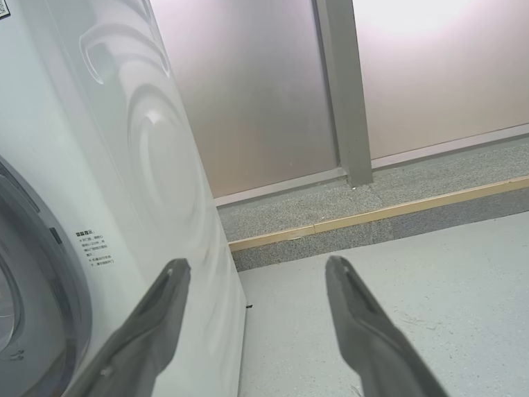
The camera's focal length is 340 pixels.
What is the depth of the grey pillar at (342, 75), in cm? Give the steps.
True size ~ 11.1 cm
Edges: (327, 78), (360, 73)
Size in the image = sqrt((360 - 327)**2 + (78 - 73)**2) = 33 px
Distance from the camera = focal length * true size / size in the image = 340 * 11.1 / 33 = 114.4 cm
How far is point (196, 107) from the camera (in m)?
1.310
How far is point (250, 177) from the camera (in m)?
1.425
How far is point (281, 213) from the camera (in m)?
1.246
